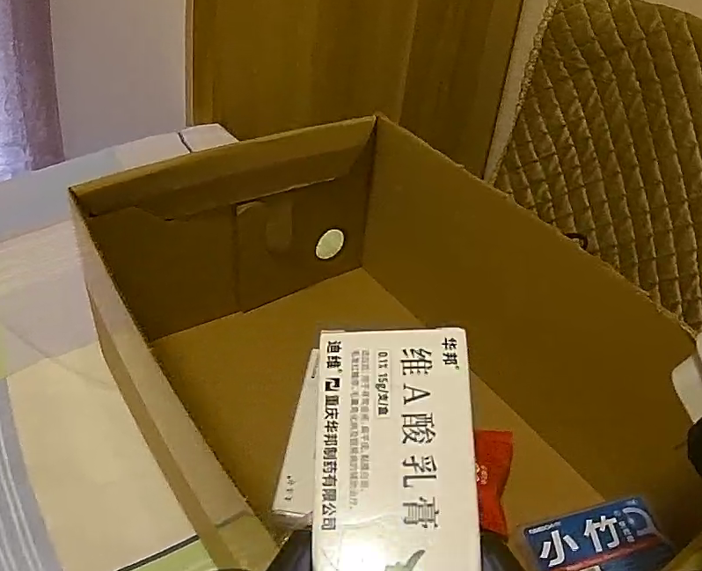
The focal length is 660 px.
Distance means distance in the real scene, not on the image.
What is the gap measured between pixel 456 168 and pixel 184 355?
0.686 feet

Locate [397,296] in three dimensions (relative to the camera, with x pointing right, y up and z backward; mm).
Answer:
(34, -7, -481)

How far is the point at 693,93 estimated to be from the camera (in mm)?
662

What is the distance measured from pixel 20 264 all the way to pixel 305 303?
0.788 feet

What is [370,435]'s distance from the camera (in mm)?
149

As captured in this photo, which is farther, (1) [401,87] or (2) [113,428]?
(1) [401,87]

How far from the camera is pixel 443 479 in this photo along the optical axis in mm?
141

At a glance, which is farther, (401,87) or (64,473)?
(401,87)

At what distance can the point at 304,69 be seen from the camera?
29.53 inches

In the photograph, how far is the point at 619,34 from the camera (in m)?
0.724

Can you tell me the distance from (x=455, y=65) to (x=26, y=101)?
38.60 inches

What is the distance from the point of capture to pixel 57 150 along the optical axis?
4.686ft

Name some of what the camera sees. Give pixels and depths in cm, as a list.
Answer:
- cardboard box [326,285]: 49.0 cm

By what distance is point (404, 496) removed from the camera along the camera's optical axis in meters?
0.139

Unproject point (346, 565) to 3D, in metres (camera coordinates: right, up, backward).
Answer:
(-0.002, -0.059, -0.131)

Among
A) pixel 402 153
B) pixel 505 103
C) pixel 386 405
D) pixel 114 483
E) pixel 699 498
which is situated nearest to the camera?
pixel 386 405

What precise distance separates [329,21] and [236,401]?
1.675 feet

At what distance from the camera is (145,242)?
1.258 ft
